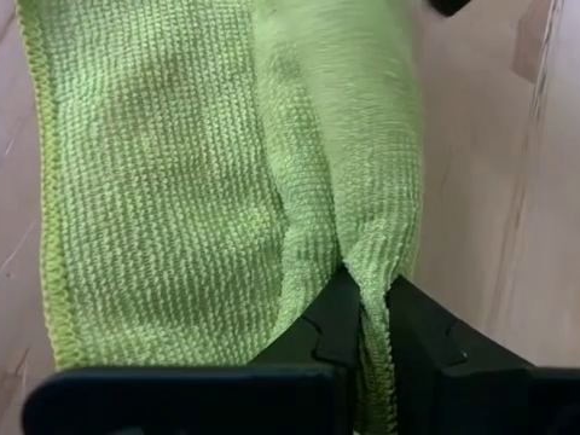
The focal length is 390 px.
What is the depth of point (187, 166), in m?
0.095
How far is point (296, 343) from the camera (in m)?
0.065
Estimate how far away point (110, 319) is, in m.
0.083
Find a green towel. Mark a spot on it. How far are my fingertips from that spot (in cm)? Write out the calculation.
Where the fingertips would meet: pixel (374, 289), depth ≈ 11.0 cm
Green towel: pixel (228, 108), depth ≈ 10.2 cm
Ahead = object depth - fingertip depth = 10.2 - 11.0 = -0.8 cm
Right of the fingertips ≈ -3.8 cm
Down from the fingertips ≈ -4.8 cm
Distance = √(ahead² + right² + down²) = √((-0.8)² + (-3.8)² + (-4.8)²) = 6.2 cm
